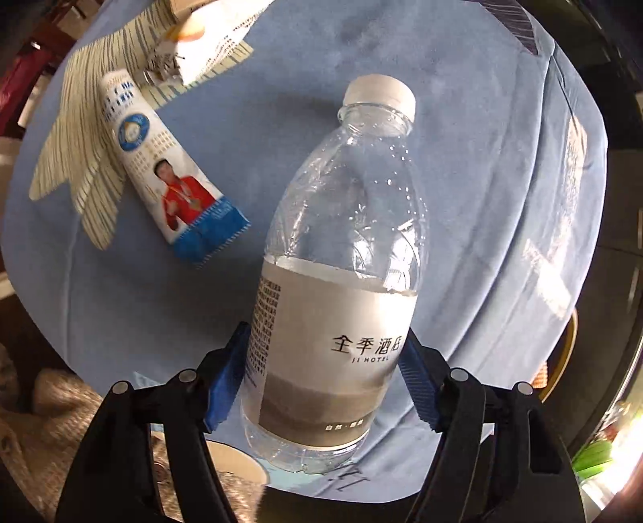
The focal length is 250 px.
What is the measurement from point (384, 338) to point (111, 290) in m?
0.157

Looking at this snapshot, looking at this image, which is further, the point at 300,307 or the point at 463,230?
the point at 463,230

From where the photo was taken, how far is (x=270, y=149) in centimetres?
11.0

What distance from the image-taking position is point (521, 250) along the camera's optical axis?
0.441 ft

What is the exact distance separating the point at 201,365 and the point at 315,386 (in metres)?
0.043

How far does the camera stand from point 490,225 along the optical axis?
128 mm

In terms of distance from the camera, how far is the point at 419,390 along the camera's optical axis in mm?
80

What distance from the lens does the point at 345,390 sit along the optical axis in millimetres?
74

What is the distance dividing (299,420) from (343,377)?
0.023 meters

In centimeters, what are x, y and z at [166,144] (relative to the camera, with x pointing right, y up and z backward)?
(-7.0, 5.5, -8.6)

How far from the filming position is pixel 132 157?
0.084 m

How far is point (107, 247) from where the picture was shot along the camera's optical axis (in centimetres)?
10.9

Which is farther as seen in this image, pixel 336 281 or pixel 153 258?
pixel 153 258

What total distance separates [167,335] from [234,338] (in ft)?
0.194

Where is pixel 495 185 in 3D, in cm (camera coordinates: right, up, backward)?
(11.3, 5.2, -12.4)

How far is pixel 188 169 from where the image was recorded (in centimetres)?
9.2

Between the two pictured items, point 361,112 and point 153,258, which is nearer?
point 361,112
